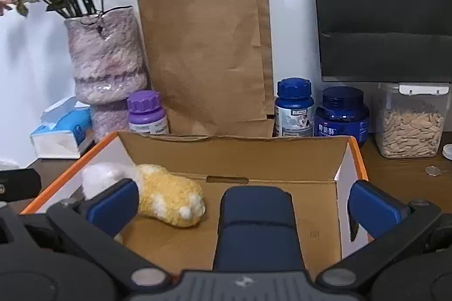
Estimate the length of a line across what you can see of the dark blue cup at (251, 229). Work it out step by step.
Real size ≈ 6.8 cm
Opposite edges: (217, 229), (296, 229)
Size in the image = 296 − 217 = 79 px
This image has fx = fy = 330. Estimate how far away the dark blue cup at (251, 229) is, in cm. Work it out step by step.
Depth = focal length × real size / size in the image = 330 × 6.8 / 79 = 28.4 cm
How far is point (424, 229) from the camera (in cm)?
7.0
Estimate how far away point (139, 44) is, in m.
0.524
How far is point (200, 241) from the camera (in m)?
0.320
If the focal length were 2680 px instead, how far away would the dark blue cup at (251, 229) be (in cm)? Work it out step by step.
Depth = focal length × real size / size in the image = 2680 × 6.8 / 79 = 230.7 cm
